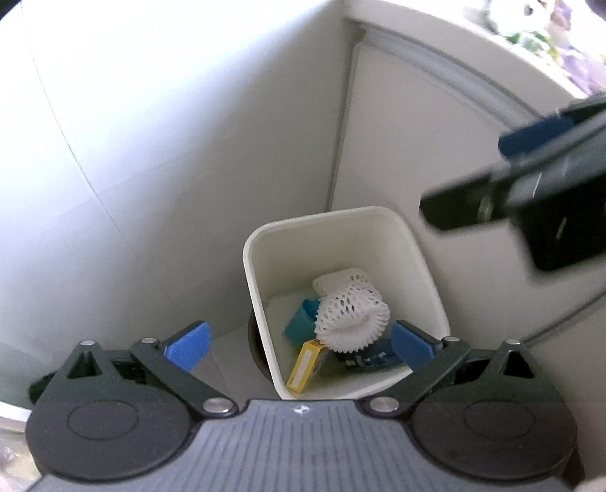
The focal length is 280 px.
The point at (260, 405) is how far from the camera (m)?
roughly 0.058 m
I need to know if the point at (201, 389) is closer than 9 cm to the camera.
yes
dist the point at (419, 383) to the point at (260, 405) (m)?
roughly 0.043 m
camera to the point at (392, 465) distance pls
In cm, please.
roughly 3.9 cm
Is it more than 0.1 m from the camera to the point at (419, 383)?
no
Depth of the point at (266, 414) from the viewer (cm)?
roughly 5.5 cm
